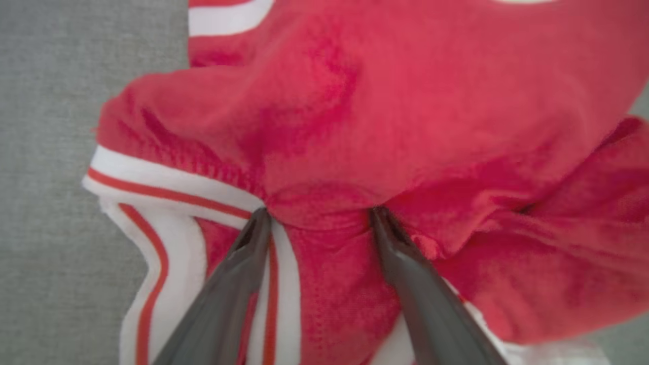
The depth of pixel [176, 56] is 0.110 meters.
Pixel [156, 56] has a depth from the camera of 0.110 meters.
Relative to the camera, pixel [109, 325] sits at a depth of 0.097 meters.
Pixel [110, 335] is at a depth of 0.097 meters.
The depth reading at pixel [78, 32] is 0.113 meters.
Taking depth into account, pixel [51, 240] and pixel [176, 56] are 0.096 meters apart.
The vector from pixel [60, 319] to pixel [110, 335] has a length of 0.025 meters.
